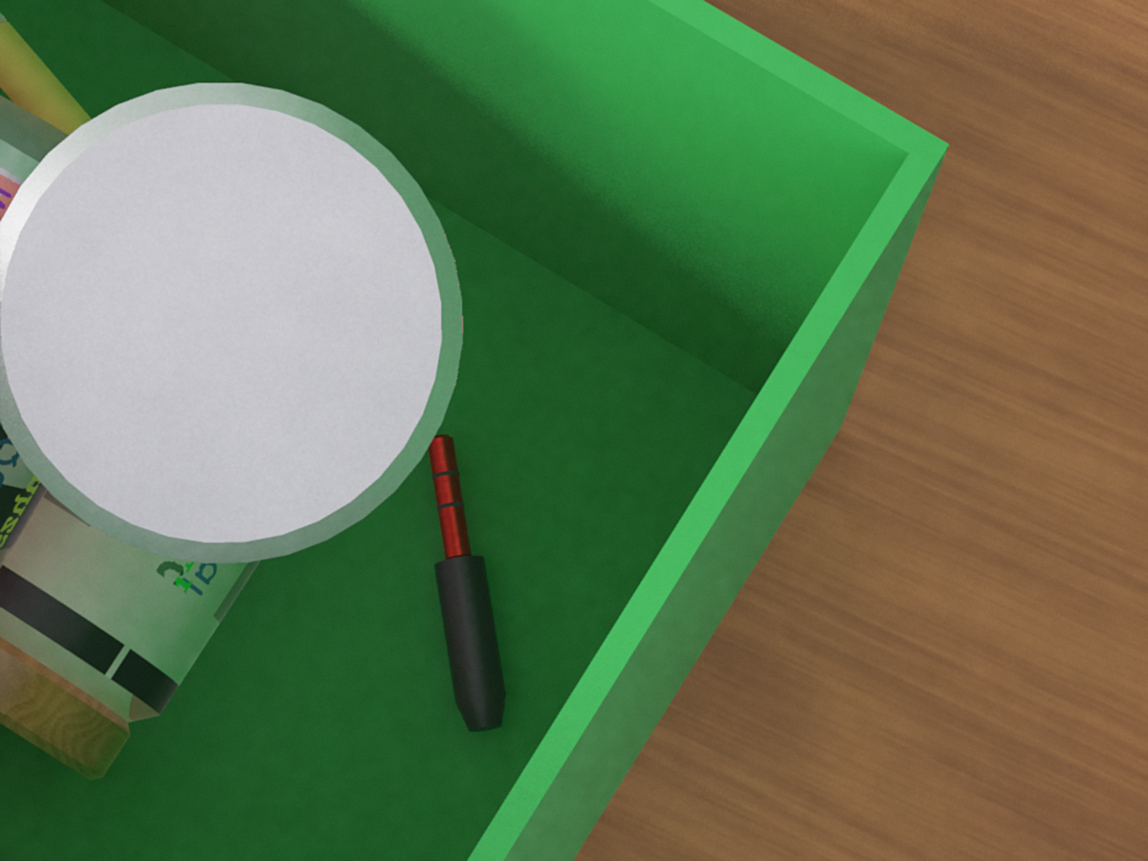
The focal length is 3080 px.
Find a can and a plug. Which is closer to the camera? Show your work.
Can: pixel (224, 322), depth ≈ 54.0 cm
Plug: pixel (465, 602), depth ≈ 70.5 cm
Comparison: 54.0 < 70.5
Closer: can
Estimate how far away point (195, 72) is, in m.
0.745
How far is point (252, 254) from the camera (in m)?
0.540
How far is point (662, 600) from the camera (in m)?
0.498
